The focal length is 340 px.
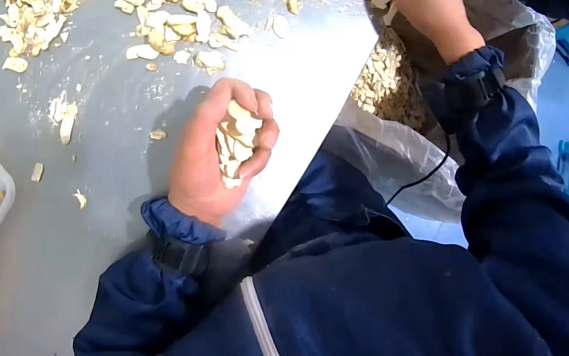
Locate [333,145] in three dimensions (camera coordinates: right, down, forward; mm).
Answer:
(77, -51, 538)

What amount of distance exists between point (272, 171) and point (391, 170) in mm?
241

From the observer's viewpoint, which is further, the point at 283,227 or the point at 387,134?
the point at 387,134

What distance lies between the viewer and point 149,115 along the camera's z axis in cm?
33.9

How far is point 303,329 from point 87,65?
34.2 centimetres

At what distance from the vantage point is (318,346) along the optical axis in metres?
0.198

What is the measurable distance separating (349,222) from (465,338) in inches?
7.51

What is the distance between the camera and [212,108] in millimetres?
267

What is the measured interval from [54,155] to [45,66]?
108 millimetres

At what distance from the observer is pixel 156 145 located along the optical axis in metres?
0.344

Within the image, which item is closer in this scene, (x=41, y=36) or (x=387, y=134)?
(x=41, y=36)

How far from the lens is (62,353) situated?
1.114 feet

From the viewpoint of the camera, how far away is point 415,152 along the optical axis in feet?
1.628

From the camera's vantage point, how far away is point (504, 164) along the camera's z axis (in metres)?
0.305

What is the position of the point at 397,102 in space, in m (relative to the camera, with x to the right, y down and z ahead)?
(0.309, -0.196, 0.869)

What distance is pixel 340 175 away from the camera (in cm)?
51.6

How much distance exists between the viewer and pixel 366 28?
0.377 metres

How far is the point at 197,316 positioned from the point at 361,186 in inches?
13.05

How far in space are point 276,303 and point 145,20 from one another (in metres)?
0.311

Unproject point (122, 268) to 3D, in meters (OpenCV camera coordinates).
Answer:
(-0.159, 0.093, 0.306)
